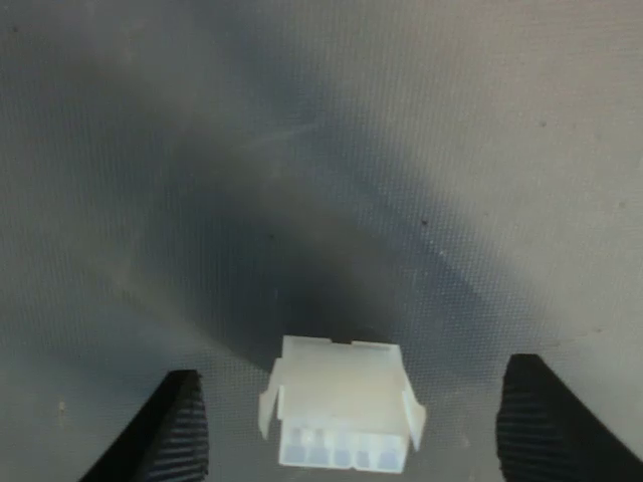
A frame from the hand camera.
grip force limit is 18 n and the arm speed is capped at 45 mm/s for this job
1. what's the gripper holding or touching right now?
nothing, it looks open
2. distance camera point (1,447)
In cm, please.
Roughly 13.9 cm
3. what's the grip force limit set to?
the grip force limit is 18 n.
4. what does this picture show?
it's a close view of a white plastic part with a row of openings, lying on a gray surface between two black ridged gripper fingers.
5. How far is the white terminal at (343,406) from where the picture was taken, in cm?
Roughly 11.0 cm
6. So how far is the white terminal at (343,406) from point (569,132), in cm?
Roughly 6.2 cm
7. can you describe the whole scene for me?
a small white plastic piece that looks like a connector housing sits on a gray, finely textured surface near the bottom of the view. two dark, ridged gripper fingers come in from the lower corners, one on each side of it. soft shadows fall across the surface, which has a few dark specks on it.
